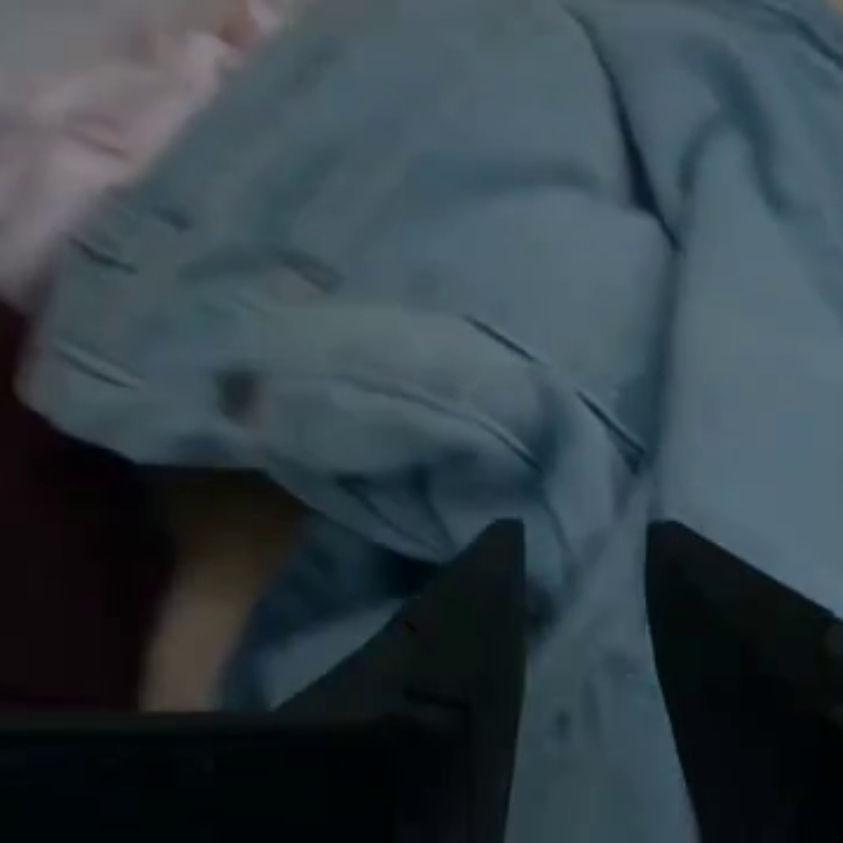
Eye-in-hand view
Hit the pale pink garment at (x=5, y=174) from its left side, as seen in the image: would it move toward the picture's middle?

yes

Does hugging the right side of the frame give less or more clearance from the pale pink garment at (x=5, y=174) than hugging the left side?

more

